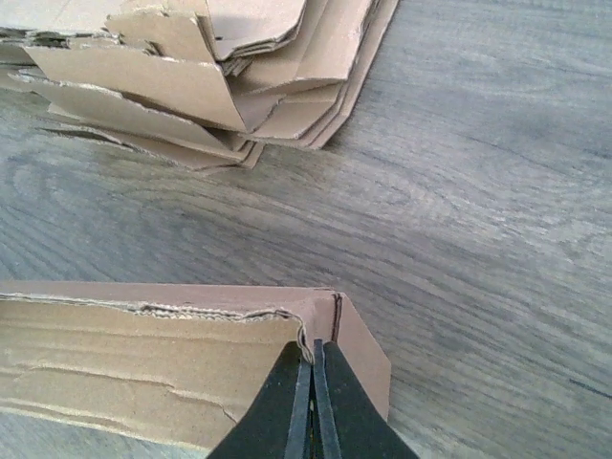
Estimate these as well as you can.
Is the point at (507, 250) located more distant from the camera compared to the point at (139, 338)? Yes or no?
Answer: yes
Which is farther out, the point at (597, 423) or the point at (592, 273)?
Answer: the point at (592, 273)
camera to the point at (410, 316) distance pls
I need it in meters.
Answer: 0.231 m
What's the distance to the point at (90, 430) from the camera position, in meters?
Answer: 0.234 m
